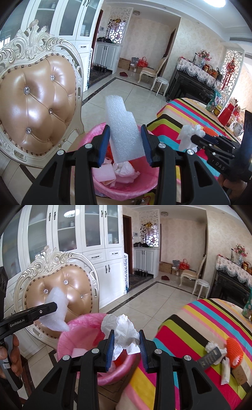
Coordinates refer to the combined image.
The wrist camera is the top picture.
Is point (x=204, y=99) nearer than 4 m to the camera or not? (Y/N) Y.
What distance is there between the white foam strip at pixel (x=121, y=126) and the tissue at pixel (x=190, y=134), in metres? Approx. 0.15 m.
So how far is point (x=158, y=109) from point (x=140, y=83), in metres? Approx. 1.23 m.
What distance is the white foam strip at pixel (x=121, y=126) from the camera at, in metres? Approx. 0.13 m.
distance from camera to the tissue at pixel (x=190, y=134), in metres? Approx. 0.16 m.
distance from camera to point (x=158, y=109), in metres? Approx. 2.01 m.
